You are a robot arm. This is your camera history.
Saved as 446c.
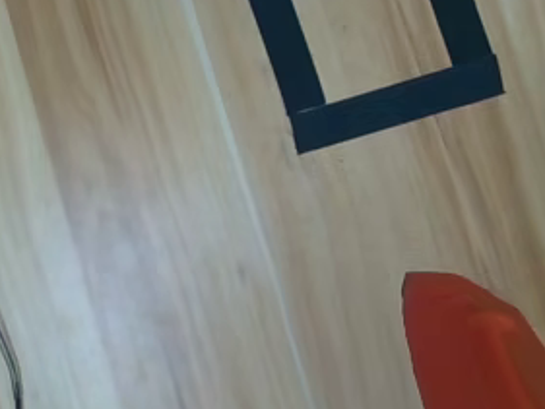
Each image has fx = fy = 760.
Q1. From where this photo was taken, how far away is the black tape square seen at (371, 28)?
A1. Its depth is about 389 mm.

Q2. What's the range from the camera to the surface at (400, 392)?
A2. Around 373 mm.

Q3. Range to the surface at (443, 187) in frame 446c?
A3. Looks like 383 mm.

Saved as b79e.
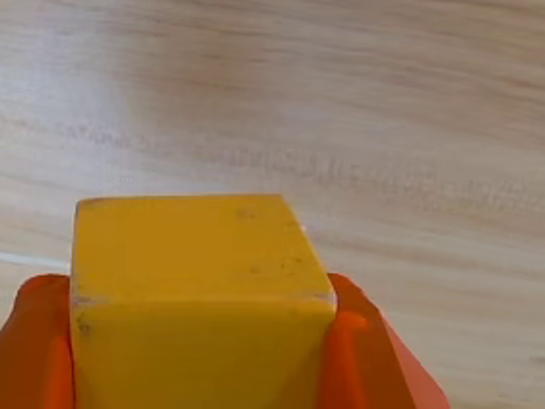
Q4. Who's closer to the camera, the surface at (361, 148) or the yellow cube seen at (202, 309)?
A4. The yellow cube seen at (202, 309), I think.

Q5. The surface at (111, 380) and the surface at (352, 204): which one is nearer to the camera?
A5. The closer one is the surface at (111, 380).

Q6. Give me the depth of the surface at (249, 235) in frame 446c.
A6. Close to 377 mm.

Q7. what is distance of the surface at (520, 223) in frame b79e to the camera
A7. It's 260 mm away.

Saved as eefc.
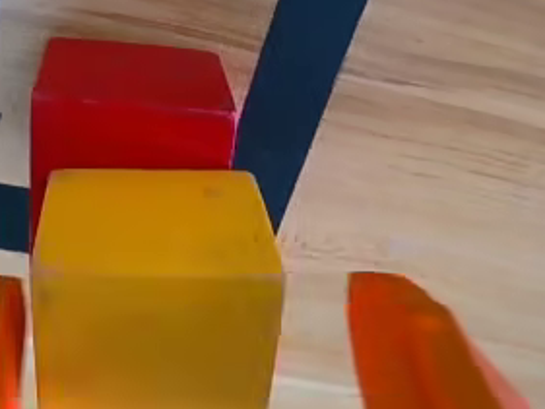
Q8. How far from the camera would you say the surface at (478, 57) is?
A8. About 195 mm.

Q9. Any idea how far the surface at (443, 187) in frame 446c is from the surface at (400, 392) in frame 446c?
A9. Around 101 mm.

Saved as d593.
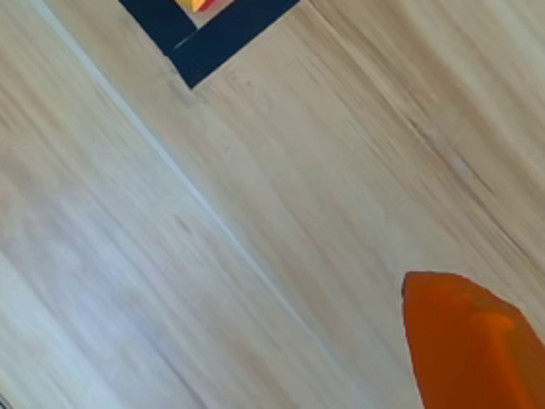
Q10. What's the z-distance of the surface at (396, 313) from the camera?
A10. Close to 361 mm.

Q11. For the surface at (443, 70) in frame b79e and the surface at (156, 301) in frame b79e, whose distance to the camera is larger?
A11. The farther one is the surface at (443, 70) in frame b79e.

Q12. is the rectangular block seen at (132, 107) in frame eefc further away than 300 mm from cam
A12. No.

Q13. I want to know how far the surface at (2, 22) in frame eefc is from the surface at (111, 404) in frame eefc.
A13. I get 95 mm.

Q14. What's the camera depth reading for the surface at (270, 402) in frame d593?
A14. Maybe 356 mm.

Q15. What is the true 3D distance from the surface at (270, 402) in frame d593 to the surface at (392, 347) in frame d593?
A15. They're about 62 mm apart.

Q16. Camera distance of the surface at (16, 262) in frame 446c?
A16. Around 372 mm.

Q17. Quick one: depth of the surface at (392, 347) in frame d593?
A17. Depth: 360 mm.

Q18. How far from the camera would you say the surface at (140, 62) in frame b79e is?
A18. I'd say 227 mm.

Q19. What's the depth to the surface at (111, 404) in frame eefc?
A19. Roughly 124 mm.

